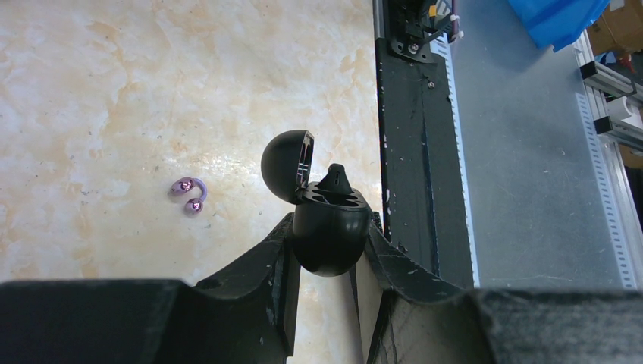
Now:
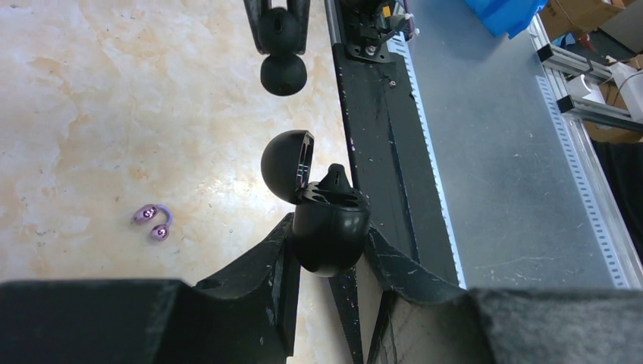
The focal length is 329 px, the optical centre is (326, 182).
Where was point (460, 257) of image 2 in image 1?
[479, 267]
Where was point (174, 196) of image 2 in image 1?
[210, 172]
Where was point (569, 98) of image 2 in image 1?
[607, 119]
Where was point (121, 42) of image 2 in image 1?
[174, 14]
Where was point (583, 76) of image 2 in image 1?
[625, 98]
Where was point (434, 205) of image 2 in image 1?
[458, 211]
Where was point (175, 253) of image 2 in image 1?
[206, 228]
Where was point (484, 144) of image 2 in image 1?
[515, 156]
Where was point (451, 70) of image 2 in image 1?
[490, 77]
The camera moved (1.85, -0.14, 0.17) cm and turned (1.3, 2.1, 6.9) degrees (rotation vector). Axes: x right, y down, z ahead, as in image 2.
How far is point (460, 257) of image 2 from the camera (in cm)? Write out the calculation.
In image 1: (479, 267)
Lens distortion: small
Corrected for the turn = (479, 267) rotated by (-1.3, -2.1, -6.9) degrees = (475, 255)
Shift in x = 475 − 460 = 15 px
Pixels from centre = 475 − 326 = 149 px
Depth = (focal length × move right − pixels from centre × move ahead) ÷ shift = (329 × 1.85 − 149 × 0.17) ÷ 15 = (608.65 − 25.33) ÷ 15 = 583.32 ÷ 15 = 38.9 cm
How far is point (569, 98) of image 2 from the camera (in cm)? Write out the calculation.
In image 1: (607, 119)
Lens distortion: small
Corrected for the turn = (607, 119) rotated by (-1.3, -2.1, -6.9) degrees = (577, 97)
Shift in x = 577 − 569 = 8 px, too small to triangulate
Estimated depth ≈ 64.0 cm
